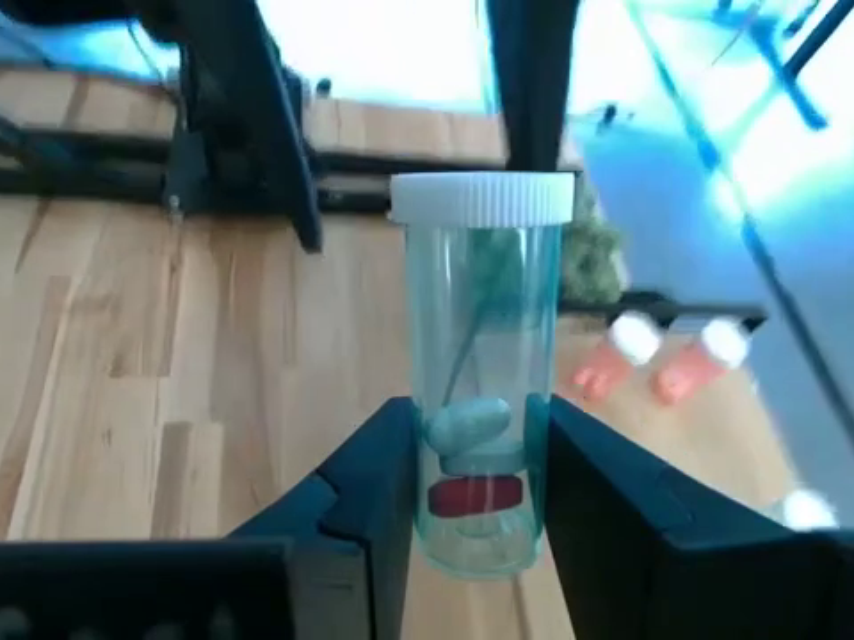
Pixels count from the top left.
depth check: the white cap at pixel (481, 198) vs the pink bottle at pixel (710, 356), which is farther pink bottle
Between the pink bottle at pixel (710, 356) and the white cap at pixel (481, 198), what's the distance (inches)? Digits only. 11.7
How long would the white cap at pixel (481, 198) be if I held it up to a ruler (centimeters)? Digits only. 2.7
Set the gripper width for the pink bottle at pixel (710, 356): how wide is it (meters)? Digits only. 0.025
